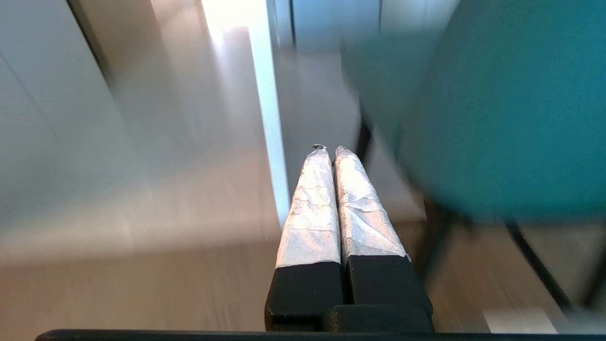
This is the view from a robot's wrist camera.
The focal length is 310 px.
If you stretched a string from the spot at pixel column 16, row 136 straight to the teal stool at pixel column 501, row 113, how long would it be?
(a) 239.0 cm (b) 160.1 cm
(b)
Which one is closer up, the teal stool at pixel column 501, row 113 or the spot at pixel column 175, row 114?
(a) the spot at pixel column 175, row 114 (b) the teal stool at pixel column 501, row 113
(b)
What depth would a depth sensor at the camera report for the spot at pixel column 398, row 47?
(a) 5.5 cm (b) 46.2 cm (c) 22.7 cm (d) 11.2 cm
(b)
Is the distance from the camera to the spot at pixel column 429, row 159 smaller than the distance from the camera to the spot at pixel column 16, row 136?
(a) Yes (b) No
(a)
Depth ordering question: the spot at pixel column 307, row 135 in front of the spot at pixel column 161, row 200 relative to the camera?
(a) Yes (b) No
(b)
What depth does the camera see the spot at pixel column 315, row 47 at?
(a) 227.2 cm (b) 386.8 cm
(a)
